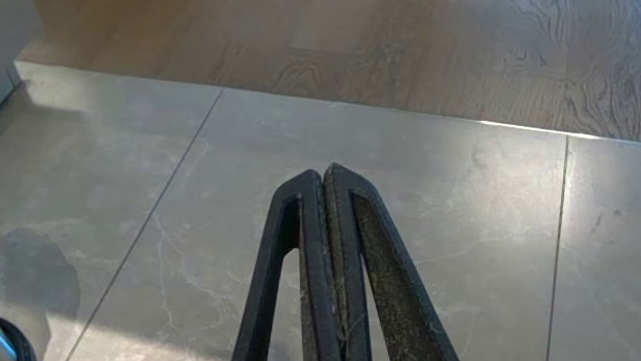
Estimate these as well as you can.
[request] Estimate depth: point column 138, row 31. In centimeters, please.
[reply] Around 136.4 centimeters.
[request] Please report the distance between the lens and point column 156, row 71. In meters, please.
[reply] I'd say 1.267 meters.
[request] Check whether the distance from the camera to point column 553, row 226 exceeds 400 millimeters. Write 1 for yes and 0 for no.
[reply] 1
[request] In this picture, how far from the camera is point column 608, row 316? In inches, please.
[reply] Roughly 33.6 inches from the viewpoint.
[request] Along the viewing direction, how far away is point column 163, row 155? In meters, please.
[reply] That's 1.103 meters.
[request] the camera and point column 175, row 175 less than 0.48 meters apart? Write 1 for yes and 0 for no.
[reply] 0
